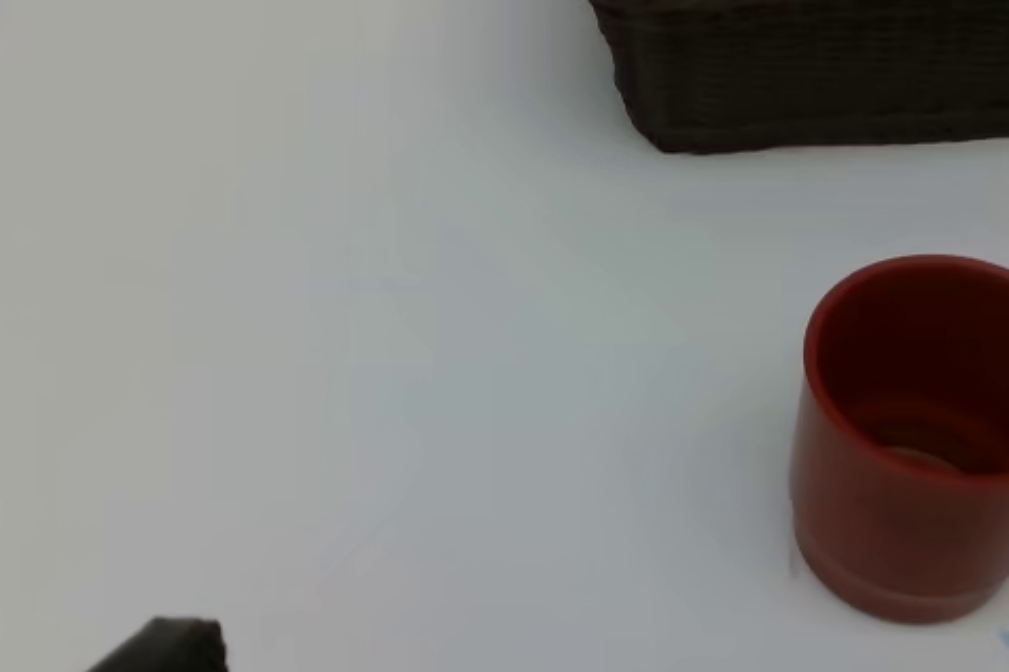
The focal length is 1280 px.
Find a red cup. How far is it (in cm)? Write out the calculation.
Position in the image: (952, 425)
Opposite edges: (930, 621), (966, 260)
Size in pixels = sqrt((966 - 930)^2 + (621 - 260)^2) = 363 px
True size ≈ 11.4 cm
Distance = focal length * true size / size in pixels = 1280 * 11.4 / 363 = 40.2 cm
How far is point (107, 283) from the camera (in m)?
0.503
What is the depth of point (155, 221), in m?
0.526
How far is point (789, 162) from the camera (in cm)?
55.9
